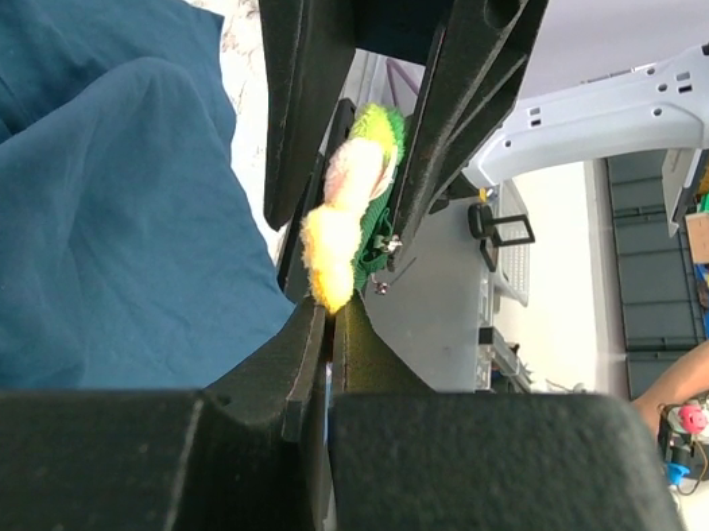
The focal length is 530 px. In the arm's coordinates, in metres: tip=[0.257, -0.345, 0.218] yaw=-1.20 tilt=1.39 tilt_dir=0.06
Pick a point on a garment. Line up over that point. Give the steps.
Garment: pixel (95, 252)
Where the gripper would land: (64, 335)
Error right in the image: about 0.046 m
Error up in the image: about 0.057 m
Image right, in the arm's axes = (cos(yaw), sin(yaw)) = (cos(-1.20), sin(-1.20)) = (0.362, -0.932)
Image up, in the arm's axes = (-sin(yaw), cos(yaw)) = (0.932, 0.362)
Move = error right * image right + error up * image up = 0.046 * (0.362, -0.932) + 0.057 * (0.932, 0.362) = (0.070, -0.022) m
Goal = tip + move = (0.257, -0.345) + (0.070, -0.022) = (0.327, -0.367) m
Distance to move = sqrt(0.070^2 + (-0.022)^2) = 0.073 m
Already lined up (within 0.02 m)? 0.073 >= 0.02, so no
